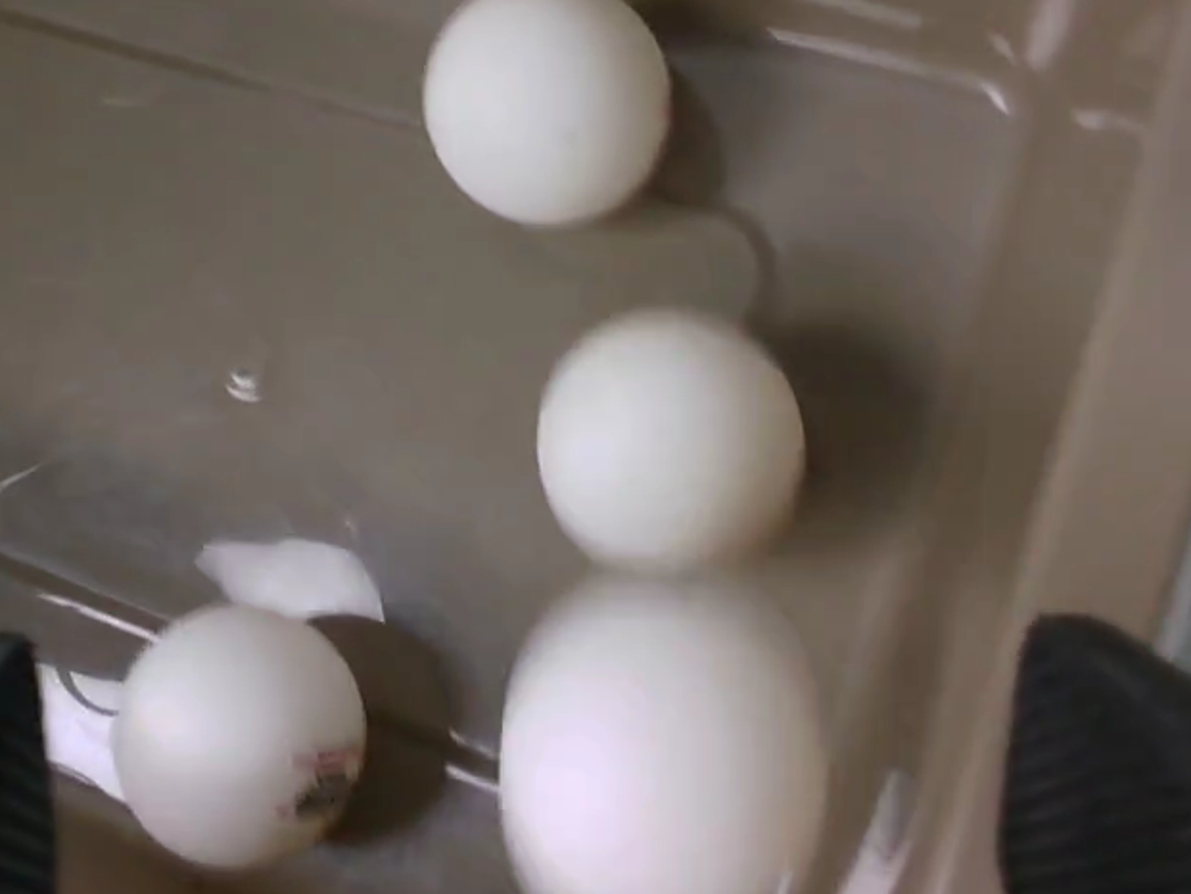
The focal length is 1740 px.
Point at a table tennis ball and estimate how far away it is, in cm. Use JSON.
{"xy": [549, 83], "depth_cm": 27.8}
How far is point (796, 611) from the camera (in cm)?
28.1
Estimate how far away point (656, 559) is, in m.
0.256
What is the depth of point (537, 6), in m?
0.284
